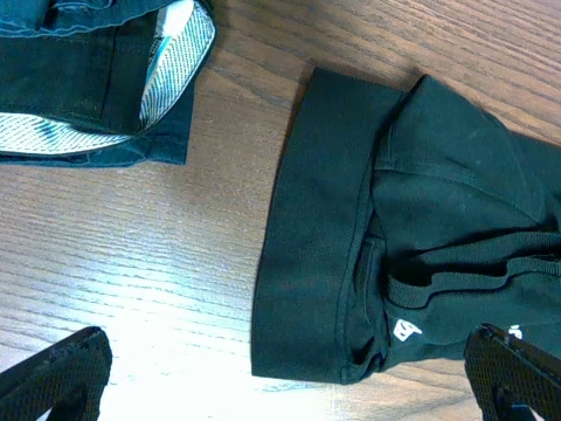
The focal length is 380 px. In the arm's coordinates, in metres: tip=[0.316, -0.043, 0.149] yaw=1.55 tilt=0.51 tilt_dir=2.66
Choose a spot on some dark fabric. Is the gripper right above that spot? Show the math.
Dark fabric: at (69, 80)
Going straight down, the gripper lands at: (229, 260)
Offset right in the picture ≈ -0.077 m
Offset up in the picture ≈ 0.091 m
Picture right, in the arm's axes = (cos(yaw), sin(yaw)) = (cos(1.55), sin(1.55)) = (0.021, 1.000)
Picture up, in the arm's axes = (-sin(yaw), cos(yaw)) = (-1.000, 0.021)
Move = offset right * picture right + offset up * picture up = -0.077 * (0.021, 1.000) + 0.091 * (-1.000, 0.021) = (-0.093, -0.075) m
Goal = tip + move = (0.316, -0.043) + (-0.093, -0.075) = (0.223, -0.118) m
Length of the move = sqrt((-0.093)^2 + (-0.075)^2) = 0.119 m
Lined up (within 0.02 m)? 0.119 >= 0.02, so no
